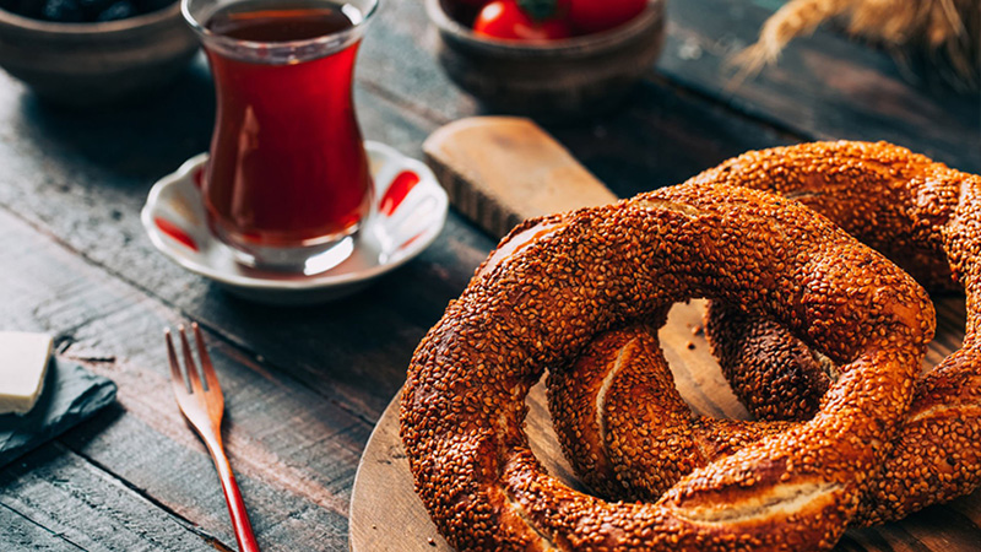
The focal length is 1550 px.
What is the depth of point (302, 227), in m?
0.55
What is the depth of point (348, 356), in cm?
54.0
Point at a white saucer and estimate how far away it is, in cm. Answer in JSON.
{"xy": [302, 288], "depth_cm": 53.1}
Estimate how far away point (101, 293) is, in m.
0.57
